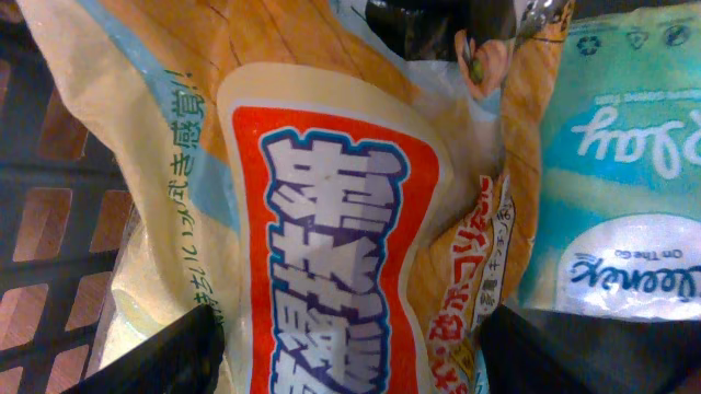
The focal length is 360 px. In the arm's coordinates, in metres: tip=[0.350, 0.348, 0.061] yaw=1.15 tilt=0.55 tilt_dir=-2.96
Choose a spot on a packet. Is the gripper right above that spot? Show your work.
Packet: at (615, 268)
Where the gripper would land: (348, 323)
Error right in the image ≈ 0.066 m
Error up in the image ≈ 0.017 m
Image right, in the arm's axes = (cos(yaw), sin(yaw)) = (cos(1.15), sin(1.15)) = (0.408, 0.913)
Image up, in the arm's axes = (-sin(yaw), cos(yaw)) = (-0.913, 0.408)
Move = error right × image right + error up × image up = 0.066 × (0.408, 0.913) + 0.017 × (-0.913, 0.408) = (0.011, 0.067) m
New position = tip + move = (0.350, 0.348) + (0.011, 0.067) = (0.361, 0.415) m
Distance to move = √(0.011² + 0.067²) = 0.068 m
Lined up (within 0.02 m)? 0.068 ≥ 0.02, so no
